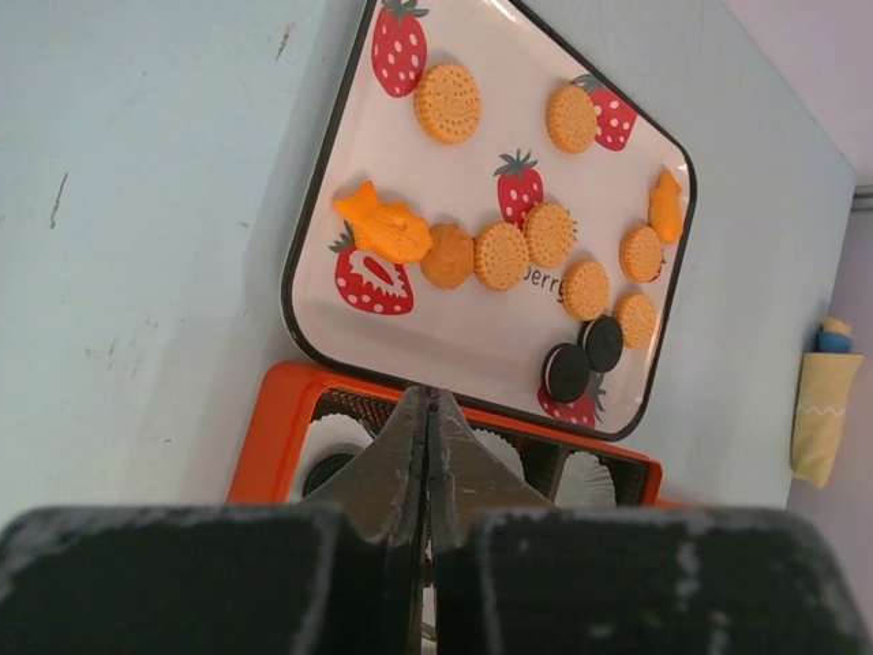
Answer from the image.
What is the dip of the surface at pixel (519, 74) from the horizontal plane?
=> 1°
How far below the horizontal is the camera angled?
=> 53°
